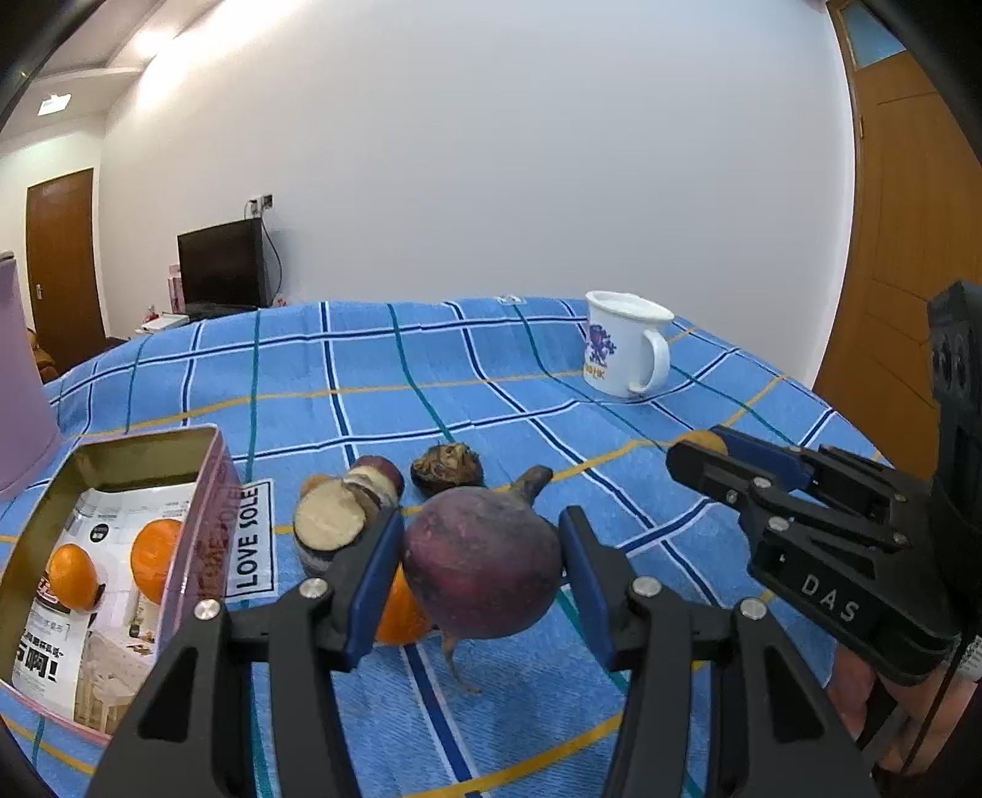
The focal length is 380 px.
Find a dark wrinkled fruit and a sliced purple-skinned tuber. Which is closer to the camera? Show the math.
Dark wrinkled fruit: pixel (447, 467), depth ≈ 22.6 cm
Sliced purple-skinned tuber: pixel (344, 516), depth ≈ 16.5 cm
Depths: 16.5 < 22.6
Answer: sliced purple-skinned tuber
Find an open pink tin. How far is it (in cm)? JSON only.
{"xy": [212, 510], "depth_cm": 16.2}
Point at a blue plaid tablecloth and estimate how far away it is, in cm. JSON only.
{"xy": [430, 369], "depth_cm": 38.9}
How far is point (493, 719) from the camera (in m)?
0.116
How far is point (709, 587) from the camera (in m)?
0.172
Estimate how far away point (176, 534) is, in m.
0.132
